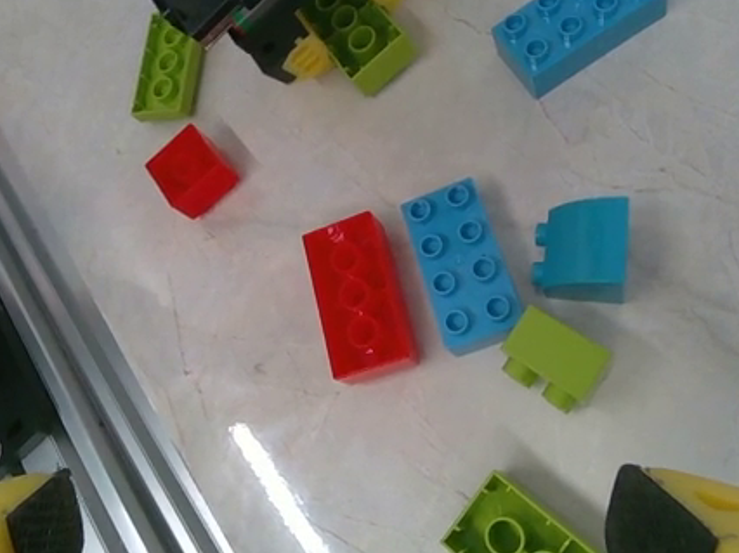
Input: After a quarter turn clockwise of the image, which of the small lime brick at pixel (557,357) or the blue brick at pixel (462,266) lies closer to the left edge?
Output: The small lime brick.
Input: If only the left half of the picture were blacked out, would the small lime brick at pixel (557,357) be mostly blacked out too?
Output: No.
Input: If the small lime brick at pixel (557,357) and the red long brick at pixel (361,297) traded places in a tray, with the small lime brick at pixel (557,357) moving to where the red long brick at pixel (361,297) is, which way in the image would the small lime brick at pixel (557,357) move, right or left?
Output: Left.
